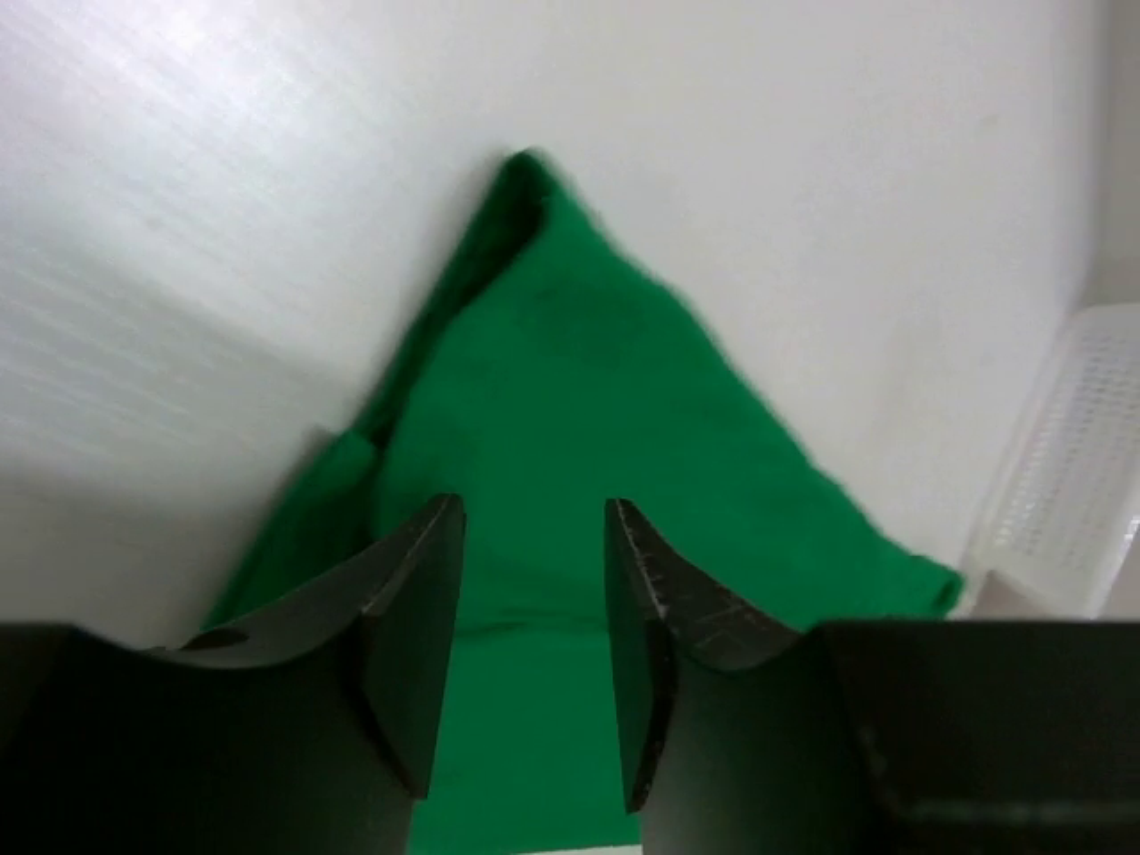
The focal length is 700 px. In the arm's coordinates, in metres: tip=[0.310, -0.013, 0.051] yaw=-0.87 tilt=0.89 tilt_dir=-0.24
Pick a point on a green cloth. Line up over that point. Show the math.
Green cloth: pixel (553, 387)
Spot straight below the gripper: (428, 458)
Offset right in the picture ≈ 0.043 m
Offset up in the picture ≈ 0.008 m
Picture right, in the arm's axes = (cos(yaw), sin(yaw)) = (cos(-0.87), sin(-0.87)) = (0.645, -0.764)
Picture up, in the arm's axes = (-sin(yaw), cos(yaw)) = (0.764, 0.645)
Move = offset right × picture right + offset up × picture up = 0.043 × (0.645, -0.764) + 0.008 × (0.764, 0.645) = (0.034, -0.028) m
New position = tip + move = (0.310, -0.013) + (0.034, -0.028) = (0.344, -0.041) m
Distance to move = √(0.034² + (-0.028)²) = 0.044 m
Lined up before the move (within 0.02 m)? 0.044 ≥ 0.02, so no
